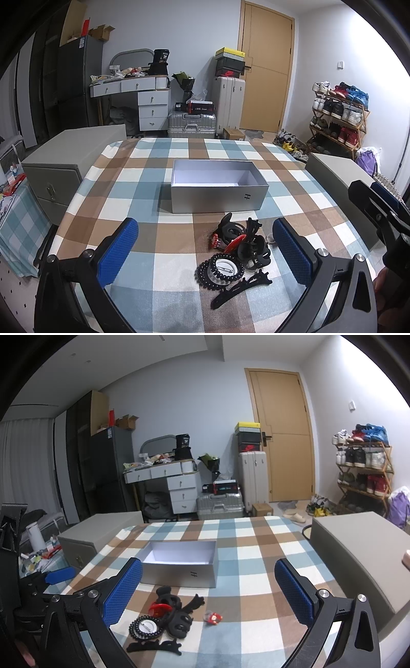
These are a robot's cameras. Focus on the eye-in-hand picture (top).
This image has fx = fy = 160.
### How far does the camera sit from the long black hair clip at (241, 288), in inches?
6.6 inches

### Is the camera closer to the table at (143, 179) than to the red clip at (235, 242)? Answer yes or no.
no

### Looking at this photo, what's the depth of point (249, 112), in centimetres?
216.9 centimetres

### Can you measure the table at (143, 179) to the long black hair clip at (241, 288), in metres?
0.316 metres

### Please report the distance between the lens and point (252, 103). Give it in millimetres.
2093 millimetres

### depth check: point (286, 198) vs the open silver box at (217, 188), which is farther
point (286, 198)

